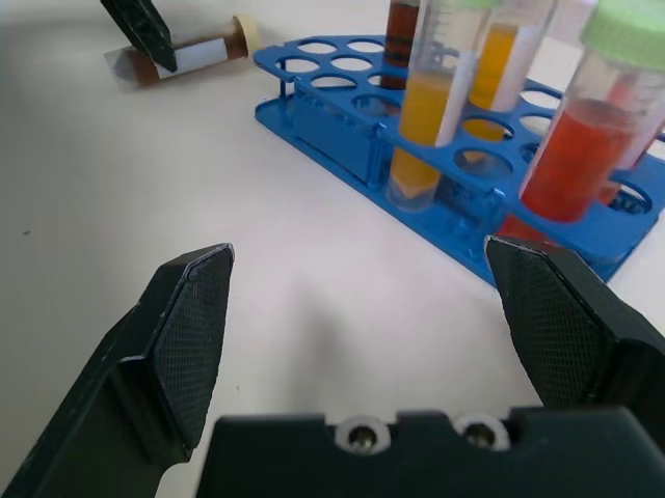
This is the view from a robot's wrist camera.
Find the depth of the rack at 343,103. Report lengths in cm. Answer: 22.8
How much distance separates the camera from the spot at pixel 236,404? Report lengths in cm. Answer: 14.9
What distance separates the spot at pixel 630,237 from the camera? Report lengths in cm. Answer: 16.4
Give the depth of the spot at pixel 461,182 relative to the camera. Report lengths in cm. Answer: 18.2
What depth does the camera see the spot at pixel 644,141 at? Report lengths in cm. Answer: 18.6
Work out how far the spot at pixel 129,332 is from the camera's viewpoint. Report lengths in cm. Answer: 6.5
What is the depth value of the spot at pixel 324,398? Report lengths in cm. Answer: 15.3
